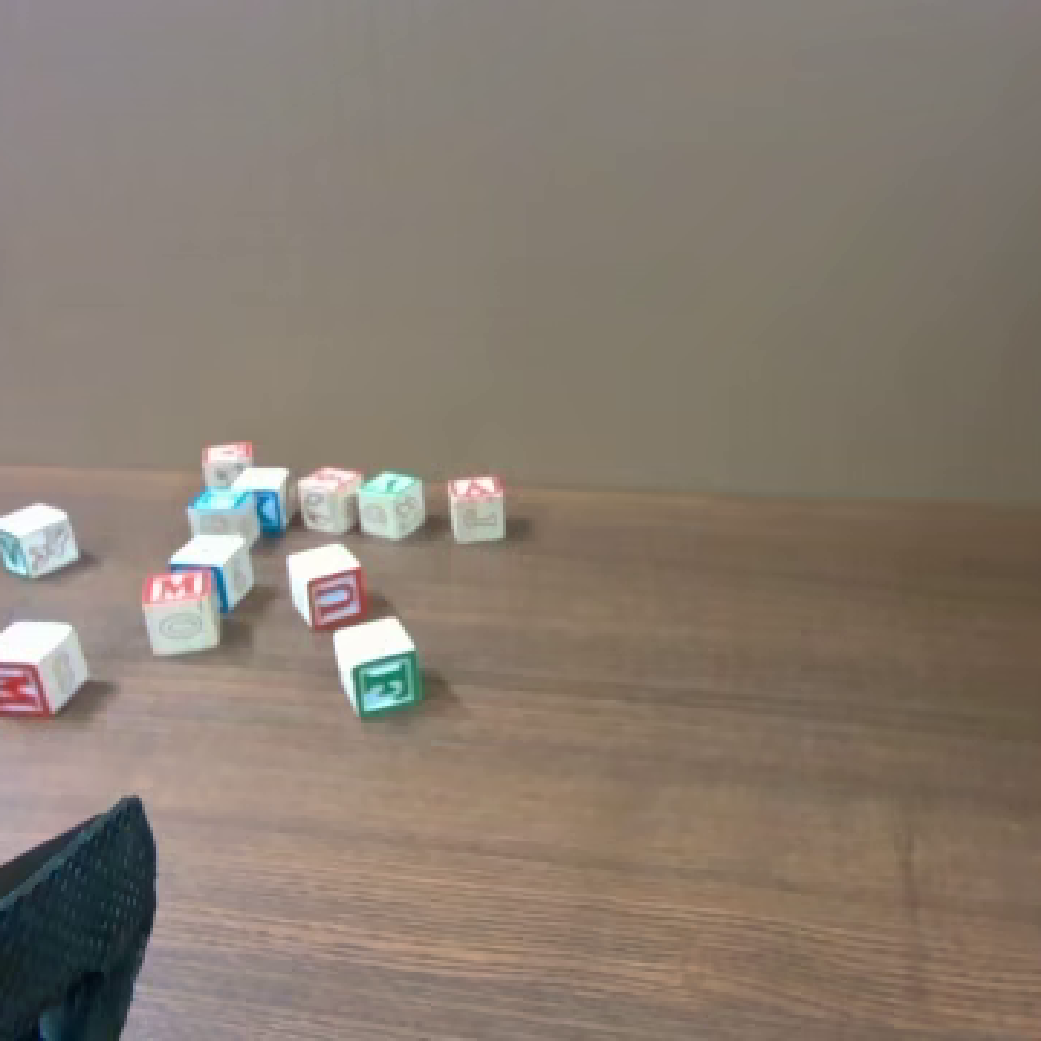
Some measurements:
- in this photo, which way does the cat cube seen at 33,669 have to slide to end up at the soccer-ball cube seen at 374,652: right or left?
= right
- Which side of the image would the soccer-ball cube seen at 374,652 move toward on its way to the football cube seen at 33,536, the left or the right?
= left
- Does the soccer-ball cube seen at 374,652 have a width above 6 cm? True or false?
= False
